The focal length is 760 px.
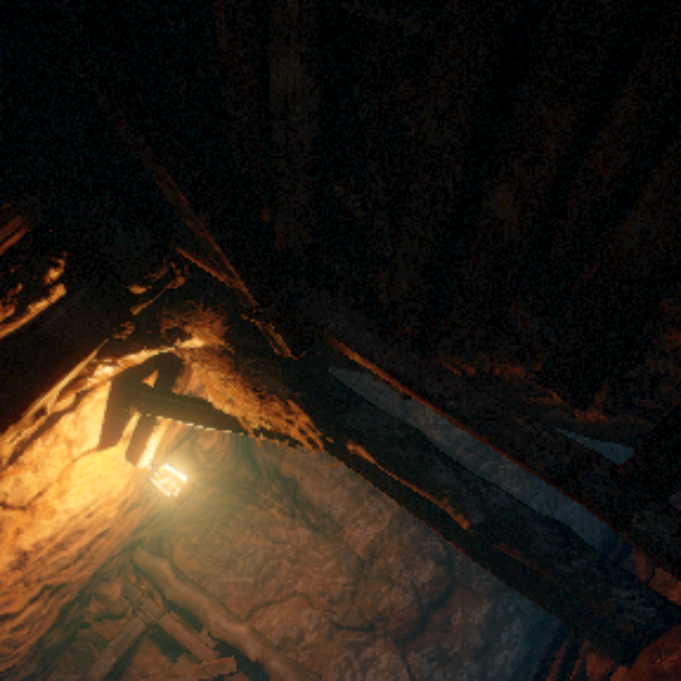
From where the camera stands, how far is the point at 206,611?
8554mm

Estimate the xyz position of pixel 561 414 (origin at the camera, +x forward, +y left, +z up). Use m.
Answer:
(4.60, -1.33, -0.46)

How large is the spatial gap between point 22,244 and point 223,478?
5458mm

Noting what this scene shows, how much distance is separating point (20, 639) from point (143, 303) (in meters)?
4.78

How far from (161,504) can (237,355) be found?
4517 mm

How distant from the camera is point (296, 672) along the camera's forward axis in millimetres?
8222

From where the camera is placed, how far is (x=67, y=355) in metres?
4.09

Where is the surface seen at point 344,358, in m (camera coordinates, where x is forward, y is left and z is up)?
(5.04, -0.02, -0.13)

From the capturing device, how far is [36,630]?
7.58m

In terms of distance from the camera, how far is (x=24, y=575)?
666 centimetres

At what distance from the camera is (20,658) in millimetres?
7559

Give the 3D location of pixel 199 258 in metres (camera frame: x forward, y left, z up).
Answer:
(4.27, 0.79, 0.44)

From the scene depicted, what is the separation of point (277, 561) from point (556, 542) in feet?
17.1

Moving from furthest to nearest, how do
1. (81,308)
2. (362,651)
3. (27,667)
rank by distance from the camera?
(362,651)
(27,667)
(81,308)

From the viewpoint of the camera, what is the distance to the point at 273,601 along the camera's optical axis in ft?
30.5

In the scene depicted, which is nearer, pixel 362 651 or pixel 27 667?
pixel 27 667

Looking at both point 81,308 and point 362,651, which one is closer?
point 81,308

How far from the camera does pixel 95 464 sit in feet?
22.0

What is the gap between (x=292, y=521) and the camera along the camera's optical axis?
9474mm

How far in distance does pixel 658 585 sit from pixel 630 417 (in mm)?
2172

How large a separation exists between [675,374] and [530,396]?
0.80 metres

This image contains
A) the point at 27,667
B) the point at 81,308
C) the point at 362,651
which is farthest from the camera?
the point at 362,651
